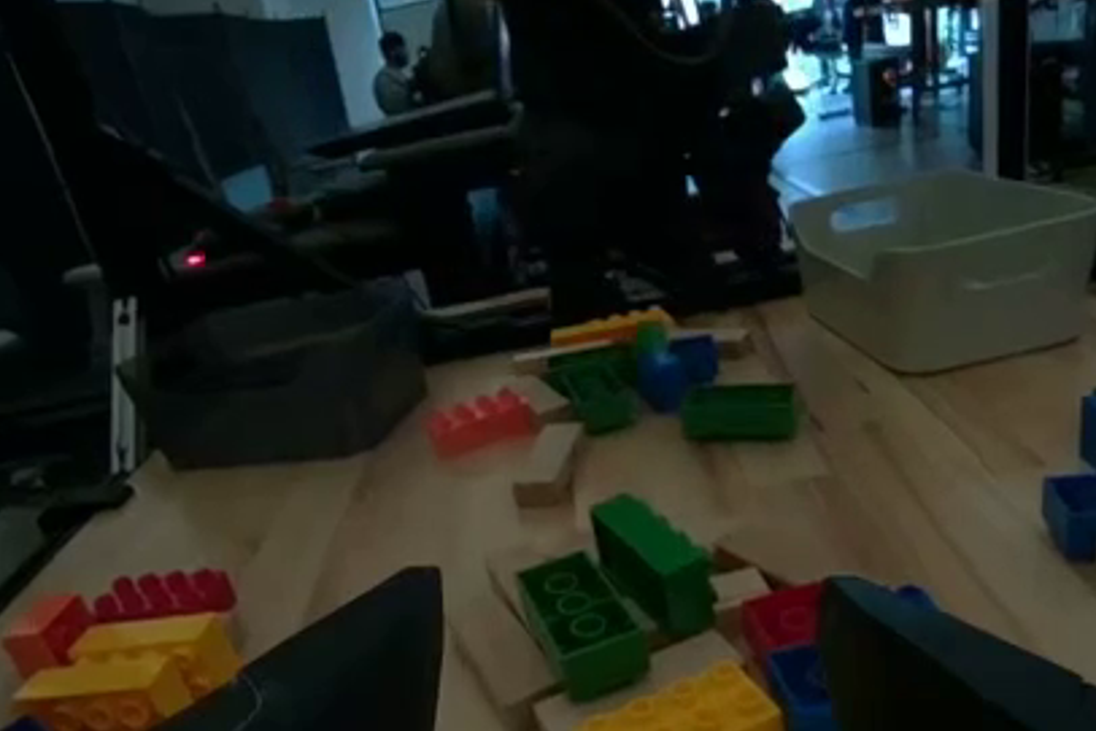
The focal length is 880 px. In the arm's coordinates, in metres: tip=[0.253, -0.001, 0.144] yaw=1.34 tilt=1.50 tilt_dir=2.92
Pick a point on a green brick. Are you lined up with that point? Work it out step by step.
Green brick: at (589, 637)
Where the gripper would land if lowered vertically: below the picture
Error right in the picture: about -0.026 m
Error up in the picture: about 0.163 m
Picture right, in the arm's axes = (cos(yaw), sin(yaw)) = (cos(1.34), sin(1.34)) = (0.229, 0.973)
Picture up, in the arm's axes = (-sin(yaw), cos(yaw)) = (-0.973, 0.229)
Move = error right * picture right + error up * picture up = -0.026 * (0.229, 0.973) + 0.163 * (-0.973, 0.229) = (-0.165, 0.012) m
Goal = tip + move = (0.253, -0.001) + (-0.165, 0.012) = (0.088, 0.011) m
Length of the move = sqrt((-0.165)^2 + 0.012^2) = 0.165 m
Lined up (within 0.02 m)? 0.165 >= 0.02, so no
